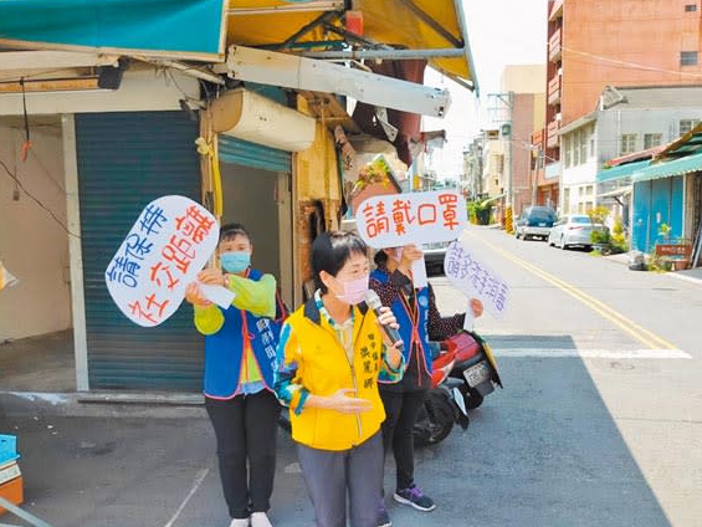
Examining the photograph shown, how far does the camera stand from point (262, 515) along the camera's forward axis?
12.0 ft

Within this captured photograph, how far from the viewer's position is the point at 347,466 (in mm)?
2791

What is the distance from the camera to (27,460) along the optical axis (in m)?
4.77

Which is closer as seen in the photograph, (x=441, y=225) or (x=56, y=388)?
(x=441, y=225)

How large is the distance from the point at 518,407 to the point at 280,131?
10.8ft

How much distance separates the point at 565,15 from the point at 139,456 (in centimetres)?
4161

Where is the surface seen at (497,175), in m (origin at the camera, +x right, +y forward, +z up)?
(16.24, 72.64, 9.68)

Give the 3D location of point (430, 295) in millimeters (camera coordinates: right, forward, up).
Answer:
(492, 4045, -197)

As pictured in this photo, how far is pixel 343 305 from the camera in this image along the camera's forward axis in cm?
280

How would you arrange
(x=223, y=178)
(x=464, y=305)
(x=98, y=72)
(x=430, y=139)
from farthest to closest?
(x=464, y=305)
(x=430, y=139)
(x=223, y=178)
(x=98, y=72)

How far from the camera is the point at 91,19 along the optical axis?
348 cm

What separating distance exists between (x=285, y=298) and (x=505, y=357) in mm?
2761

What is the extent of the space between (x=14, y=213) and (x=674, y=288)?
1269cm

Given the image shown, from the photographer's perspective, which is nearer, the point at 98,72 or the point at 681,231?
the point at 98,72

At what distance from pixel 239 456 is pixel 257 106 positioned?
2.73 meters

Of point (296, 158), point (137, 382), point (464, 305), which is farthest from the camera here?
point (464, 305)

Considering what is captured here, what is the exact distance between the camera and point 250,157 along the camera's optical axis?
5.88m

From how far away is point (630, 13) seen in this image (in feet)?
130

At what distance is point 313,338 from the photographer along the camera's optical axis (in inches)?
107

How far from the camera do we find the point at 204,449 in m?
4.95

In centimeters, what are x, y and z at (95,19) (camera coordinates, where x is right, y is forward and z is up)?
(-135, 348, 128)

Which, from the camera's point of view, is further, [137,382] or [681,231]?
[681,231]

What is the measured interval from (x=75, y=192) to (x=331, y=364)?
12.6 feet
